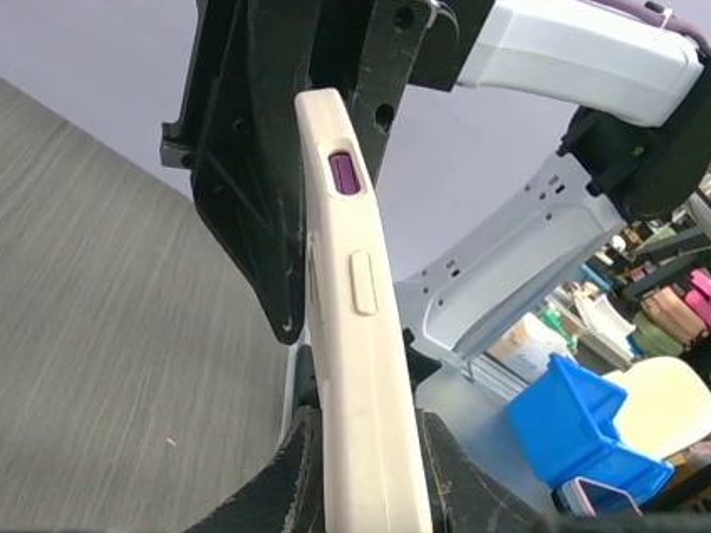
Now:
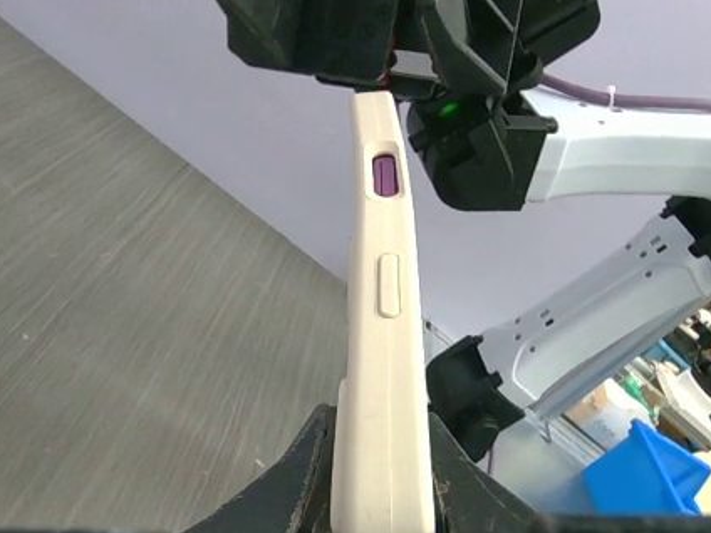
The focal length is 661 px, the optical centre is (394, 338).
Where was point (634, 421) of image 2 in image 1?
[552, 355]
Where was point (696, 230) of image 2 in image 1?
[593, 168]
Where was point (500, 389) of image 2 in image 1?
[413, 345]
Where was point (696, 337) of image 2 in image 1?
[610, 263]
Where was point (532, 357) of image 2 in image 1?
[441, 310]
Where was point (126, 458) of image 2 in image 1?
[22, 456]
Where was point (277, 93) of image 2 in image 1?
[157, 37]
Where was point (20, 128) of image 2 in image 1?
out of view
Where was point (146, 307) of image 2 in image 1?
[31, 288]
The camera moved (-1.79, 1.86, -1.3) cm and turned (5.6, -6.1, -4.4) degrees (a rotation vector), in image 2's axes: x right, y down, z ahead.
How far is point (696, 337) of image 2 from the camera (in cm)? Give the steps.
In image 1: (610, 263)
Lens distortion: small
Without the rotation = (610, 263) rotated by (-5.6, 6.1, 4.4) degrees = (693, 346)
Shift in y = 346 − 337 = 9 px, too small to triangulate
Estimated depth ≈ 146.3 cm
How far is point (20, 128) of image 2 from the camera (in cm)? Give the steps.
In image 1: out of view, so can't triangulate
Estimated depth ≈ 59.6 cm
